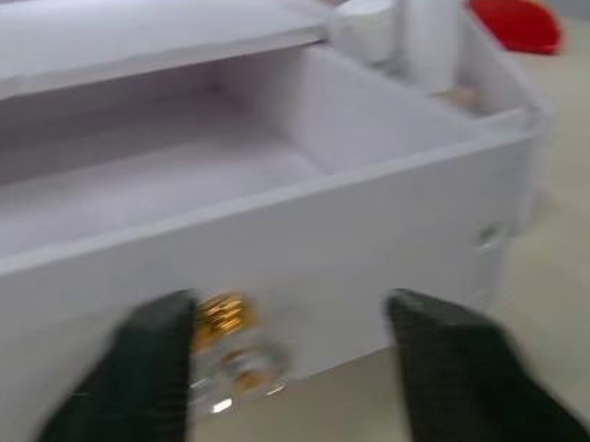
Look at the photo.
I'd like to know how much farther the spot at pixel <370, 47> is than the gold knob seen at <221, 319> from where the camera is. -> 13.6 centimetres
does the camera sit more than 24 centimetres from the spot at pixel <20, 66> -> No
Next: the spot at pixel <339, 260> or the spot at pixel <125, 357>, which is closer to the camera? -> The spot at pixel <125, 357>
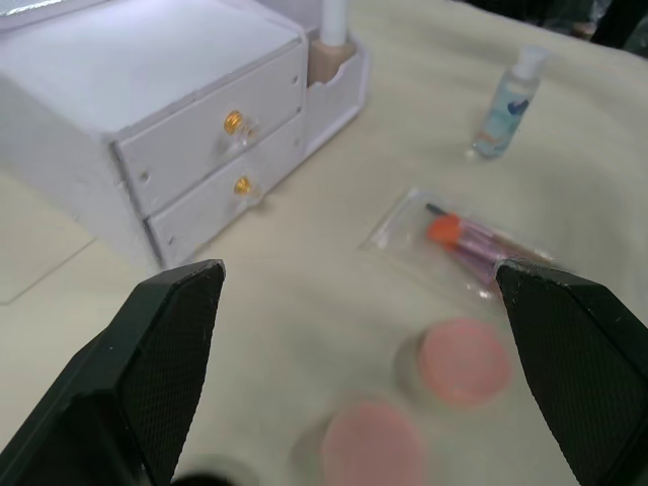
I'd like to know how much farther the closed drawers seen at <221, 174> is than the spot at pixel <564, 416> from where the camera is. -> 19.1 centimetres
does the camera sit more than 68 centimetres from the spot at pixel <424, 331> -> No
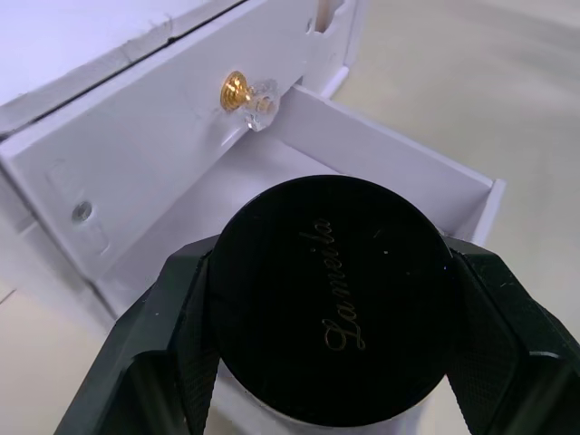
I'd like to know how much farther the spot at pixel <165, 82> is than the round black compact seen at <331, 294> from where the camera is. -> 2.6 centimetres
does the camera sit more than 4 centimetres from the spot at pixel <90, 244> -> Yes
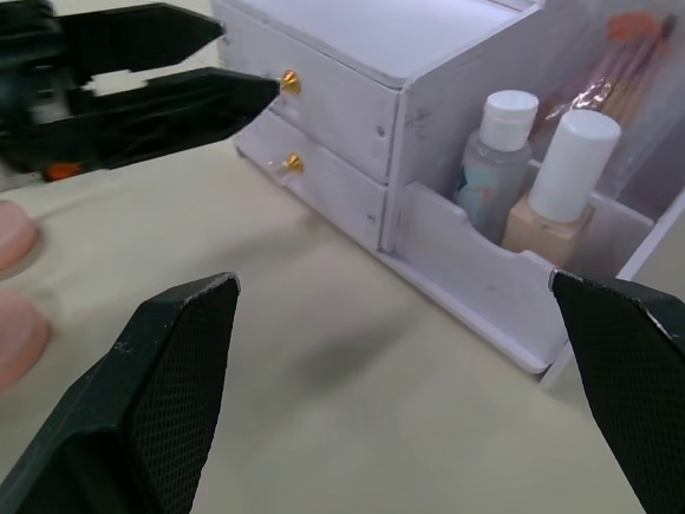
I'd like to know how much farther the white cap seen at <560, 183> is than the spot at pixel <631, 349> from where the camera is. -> 12.6 centimetres
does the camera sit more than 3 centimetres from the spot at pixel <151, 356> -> Yes
